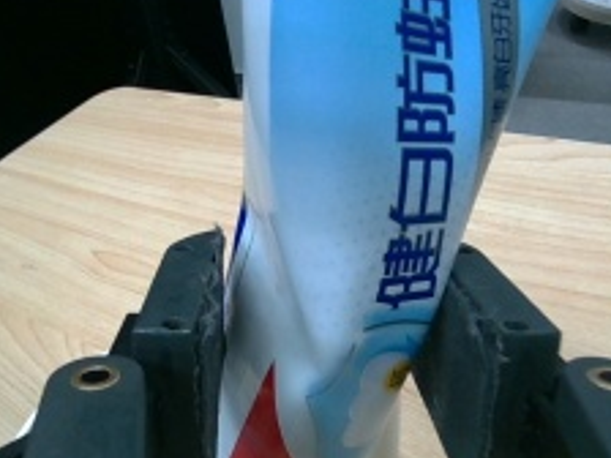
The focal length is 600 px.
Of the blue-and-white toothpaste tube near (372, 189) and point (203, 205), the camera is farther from point (203, 205).
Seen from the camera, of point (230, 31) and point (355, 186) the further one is point (230, 31).
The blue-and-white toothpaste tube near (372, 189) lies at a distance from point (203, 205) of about 29 centimetres.
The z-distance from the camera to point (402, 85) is 6 centimetres.
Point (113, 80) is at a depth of 169 centimetres.
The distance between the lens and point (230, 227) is 33 centimetres.
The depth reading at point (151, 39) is 142 centimetres.
